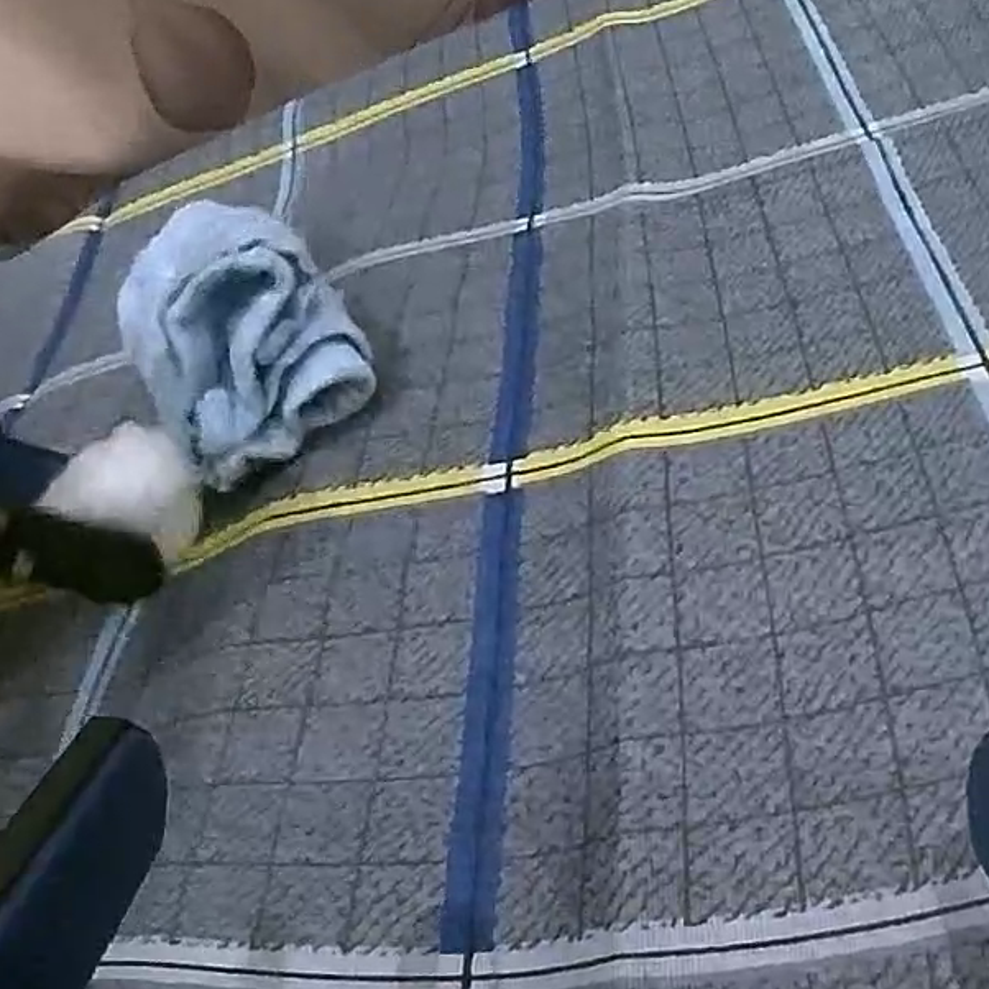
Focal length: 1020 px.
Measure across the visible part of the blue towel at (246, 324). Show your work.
True size ~ 5.2 cm
Opposite edges: (149, 394), (319, 273)
Size in the image = sqrt((319 - 149)**2 + (394 - 273)**2) = 209 px
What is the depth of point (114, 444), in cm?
23.0
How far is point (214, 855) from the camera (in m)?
0.165
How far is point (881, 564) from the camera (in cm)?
16.8
